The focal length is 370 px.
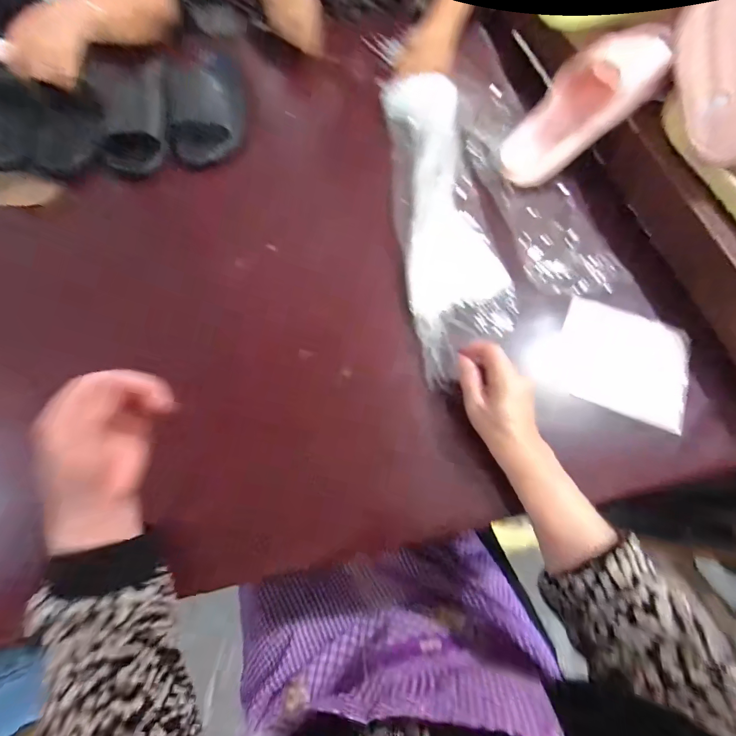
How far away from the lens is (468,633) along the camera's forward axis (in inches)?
18.16

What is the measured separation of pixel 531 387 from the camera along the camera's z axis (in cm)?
35.7

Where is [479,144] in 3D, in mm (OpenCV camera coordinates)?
(175, -353, 580)

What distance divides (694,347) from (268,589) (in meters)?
0.65

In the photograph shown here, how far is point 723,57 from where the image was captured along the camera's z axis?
0.44 metres

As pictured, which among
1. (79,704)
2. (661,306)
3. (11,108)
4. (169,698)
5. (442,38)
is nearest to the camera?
(79,704)

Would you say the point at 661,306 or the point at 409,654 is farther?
the point at 661,306

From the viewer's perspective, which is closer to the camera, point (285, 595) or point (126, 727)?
point (126, 727)

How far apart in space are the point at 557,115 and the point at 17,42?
0.80 meters

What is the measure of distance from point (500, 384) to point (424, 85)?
1.827ft

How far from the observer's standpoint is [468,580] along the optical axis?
514mm

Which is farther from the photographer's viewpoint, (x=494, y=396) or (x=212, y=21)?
(x=212, y=21)

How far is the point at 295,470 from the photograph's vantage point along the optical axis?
0.66 m

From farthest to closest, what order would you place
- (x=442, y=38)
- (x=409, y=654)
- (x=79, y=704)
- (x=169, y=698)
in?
(x=442, y=38), (x=409, y=654), (x=169, y=698), (x=79, y=704)

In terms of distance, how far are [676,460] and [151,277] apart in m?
0.82

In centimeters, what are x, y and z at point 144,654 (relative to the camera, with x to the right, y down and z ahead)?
(-18.5, 23.6, 30.3)

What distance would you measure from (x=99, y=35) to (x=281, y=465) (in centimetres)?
79.0

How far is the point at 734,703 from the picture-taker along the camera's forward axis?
217mm

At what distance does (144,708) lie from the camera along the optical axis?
0.942 ft

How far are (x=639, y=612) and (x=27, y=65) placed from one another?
39.44 inches

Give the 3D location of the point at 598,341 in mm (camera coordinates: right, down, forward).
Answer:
(311, -36, 495)

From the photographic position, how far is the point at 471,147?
580 mm

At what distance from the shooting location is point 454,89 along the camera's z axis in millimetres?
616
